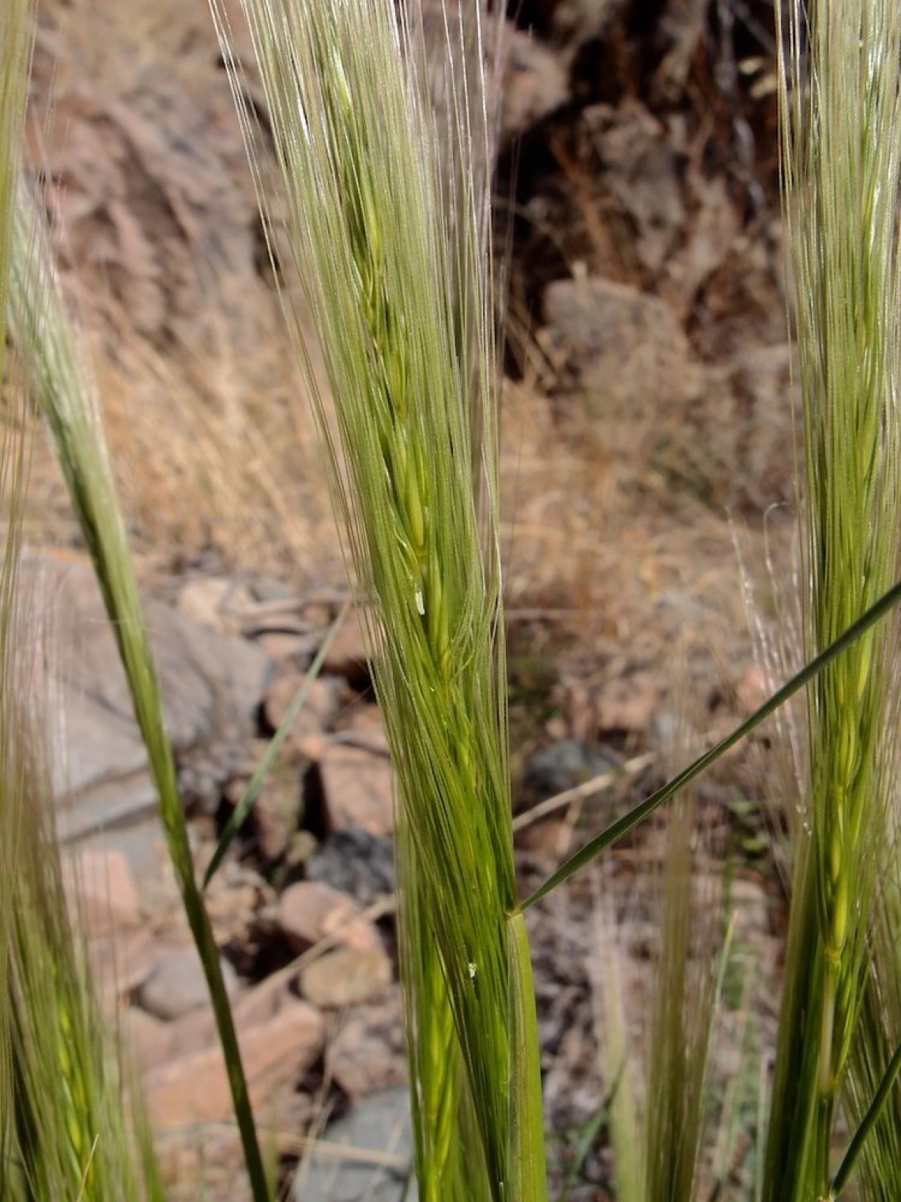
Q1. Find the distance between the gray rock at pixel 106,705 and the camera.
A1. 1.62 meters.

Q2. Compare the depth of the pink-toned rock at pixel 260,1059 and the surface at 342,810. Which is farther?
A2. The surface at 342,810.

Q3. Depth to the surface at 148,841, please.
A3. 1.56 meters.

Q4. Depth ordering question: the surface at 831,781 in front of the surface at 247,668 relative to the camera?
A4. Yes.

